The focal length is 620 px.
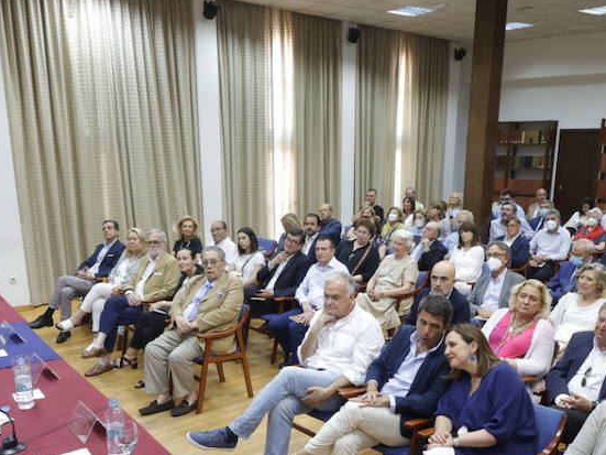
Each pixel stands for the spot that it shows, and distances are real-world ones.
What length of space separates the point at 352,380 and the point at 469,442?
1034 mm

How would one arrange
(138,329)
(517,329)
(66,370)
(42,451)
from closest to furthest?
(42,451), (66,370), (517,329), (138,329)

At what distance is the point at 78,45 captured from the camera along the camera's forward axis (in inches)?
318

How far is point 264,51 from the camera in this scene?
9.79 metres

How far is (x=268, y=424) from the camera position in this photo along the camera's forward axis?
341 cm

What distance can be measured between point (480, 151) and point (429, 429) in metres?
5.99

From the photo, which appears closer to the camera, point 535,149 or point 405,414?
point 405,414

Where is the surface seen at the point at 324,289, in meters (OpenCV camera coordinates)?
(0.14, 0.39, 3.70)

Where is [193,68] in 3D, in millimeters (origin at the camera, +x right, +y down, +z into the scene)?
(-1483, -2055, 9032)

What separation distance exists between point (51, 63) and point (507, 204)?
19.2 ft

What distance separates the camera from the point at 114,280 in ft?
20.7

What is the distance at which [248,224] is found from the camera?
973 centimetres

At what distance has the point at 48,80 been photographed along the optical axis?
25.9 feet

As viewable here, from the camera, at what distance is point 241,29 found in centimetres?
952

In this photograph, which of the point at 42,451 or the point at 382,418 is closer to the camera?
the point at 42,451

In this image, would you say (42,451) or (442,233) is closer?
(42,451)

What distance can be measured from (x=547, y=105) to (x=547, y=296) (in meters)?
9.60

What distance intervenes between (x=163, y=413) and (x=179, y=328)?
25.6 inches

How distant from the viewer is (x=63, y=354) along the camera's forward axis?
5933 mm

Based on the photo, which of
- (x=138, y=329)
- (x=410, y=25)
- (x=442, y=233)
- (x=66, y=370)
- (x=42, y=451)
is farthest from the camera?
(x=410, y=25)

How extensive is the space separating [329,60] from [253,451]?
7.91m

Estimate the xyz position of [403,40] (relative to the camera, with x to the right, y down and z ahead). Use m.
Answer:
(1.80, -3.18, 11.72)

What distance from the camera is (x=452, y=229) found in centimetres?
828
